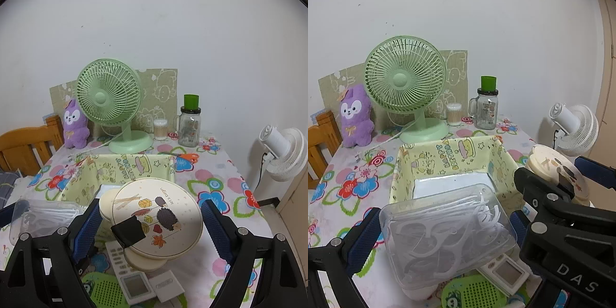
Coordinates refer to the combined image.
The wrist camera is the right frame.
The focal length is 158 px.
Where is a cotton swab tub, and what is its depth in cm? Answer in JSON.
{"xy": [454, 113], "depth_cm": 55.7}
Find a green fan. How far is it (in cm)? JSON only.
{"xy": [406, 83], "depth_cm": 33.2}
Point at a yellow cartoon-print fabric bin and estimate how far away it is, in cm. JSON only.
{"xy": [452, 162], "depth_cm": 33.8}
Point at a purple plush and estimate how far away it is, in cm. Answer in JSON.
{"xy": [354, 119], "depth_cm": 46.2}
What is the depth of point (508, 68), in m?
0.556
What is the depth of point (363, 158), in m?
0.454
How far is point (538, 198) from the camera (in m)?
0.080
